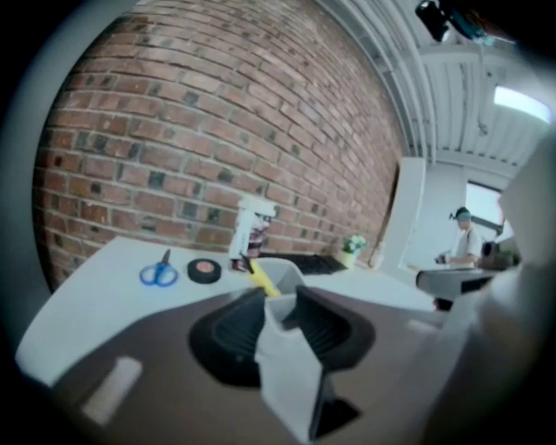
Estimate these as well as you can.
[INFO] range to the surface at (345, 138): 21.6 in
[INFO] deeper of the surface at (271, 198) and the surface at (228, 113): the surface at (271, 198)
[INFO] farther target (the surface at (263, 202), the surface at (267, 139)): the surface at (267, 139)
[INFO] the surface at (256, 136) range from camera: 13.6 in
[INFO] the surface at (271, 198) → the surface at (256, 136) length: 7.9 in
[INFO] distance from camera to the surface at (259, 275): 5.7 in
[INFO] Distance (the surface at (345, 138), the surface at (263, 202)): 23.2 in
